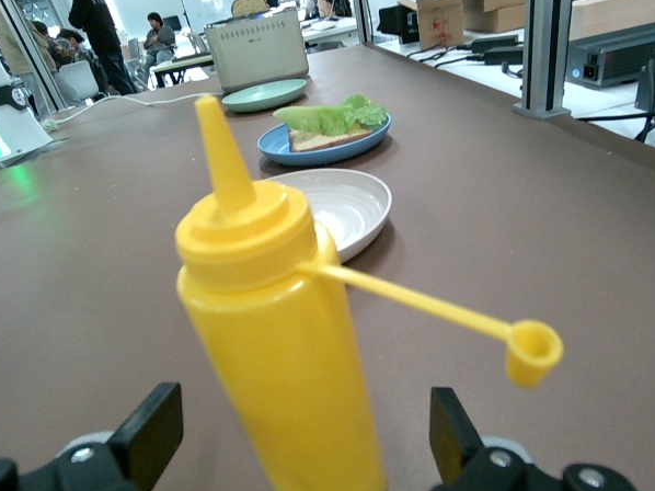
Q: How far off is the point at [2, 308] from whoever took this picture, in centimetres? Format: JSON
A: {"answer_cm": 40.4}
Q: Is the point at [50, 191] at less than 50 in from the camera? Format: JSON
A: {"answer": true}
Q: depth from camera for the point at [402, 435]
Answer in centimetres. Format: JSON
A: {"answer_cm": 21.4}
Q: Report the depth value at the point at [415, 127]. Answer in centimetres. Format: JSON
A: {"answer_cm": 63.1}
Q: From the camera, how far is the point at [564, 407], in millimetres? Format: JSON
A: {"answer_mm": 210}
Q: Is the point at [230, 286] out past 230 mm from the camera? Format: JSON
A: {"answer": false}
